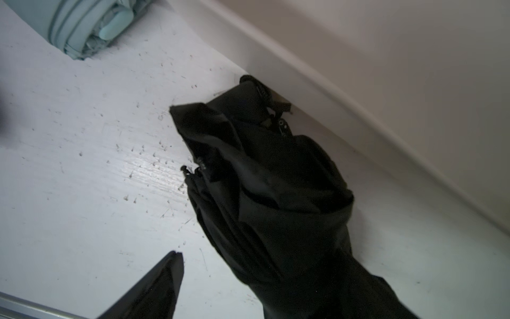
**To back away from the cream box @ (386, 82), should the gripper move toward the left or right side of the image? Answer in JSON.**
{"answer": "left"}

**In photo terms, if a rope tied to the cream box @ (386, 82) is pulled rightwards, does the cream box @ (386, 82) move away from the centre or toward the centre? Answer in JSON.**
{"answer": "away from the centre"}

